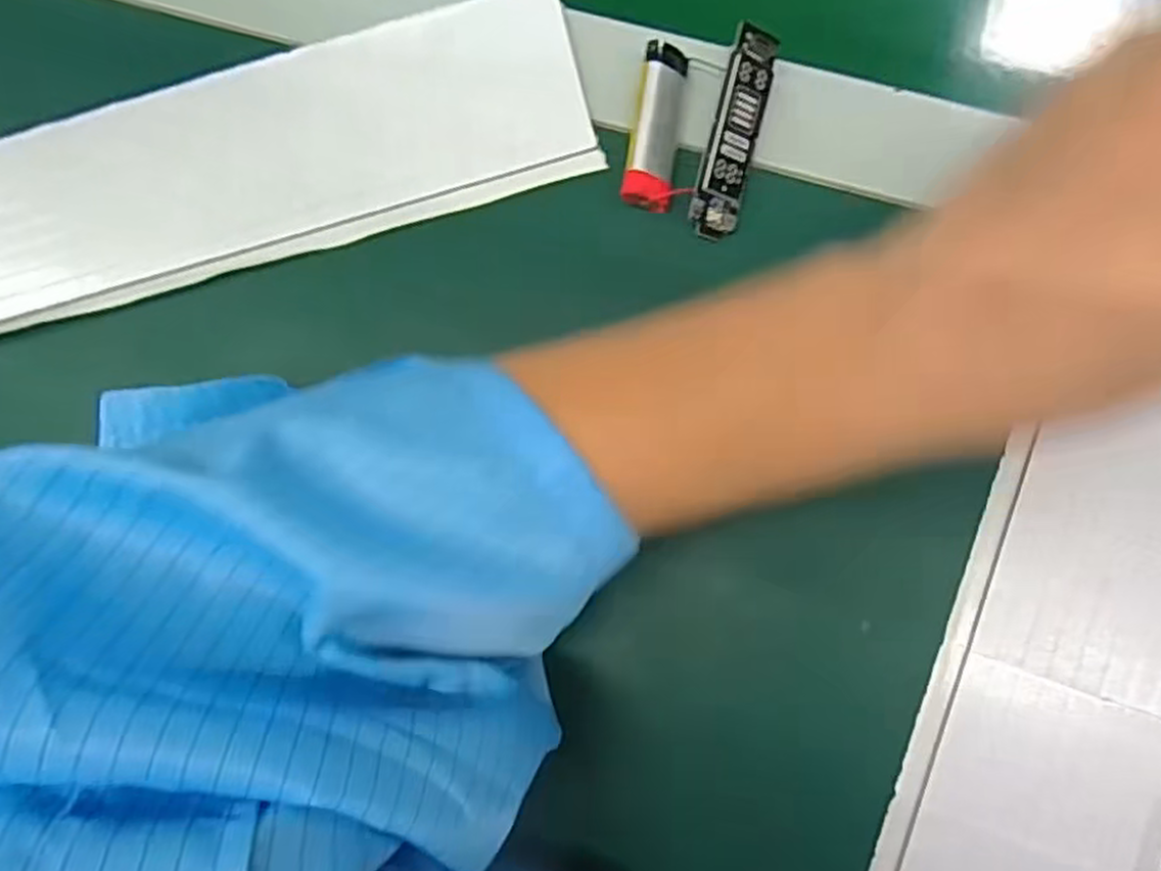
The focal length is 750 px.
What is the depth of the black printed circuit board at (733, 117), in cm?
25.2
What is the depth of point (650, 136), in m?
0.254
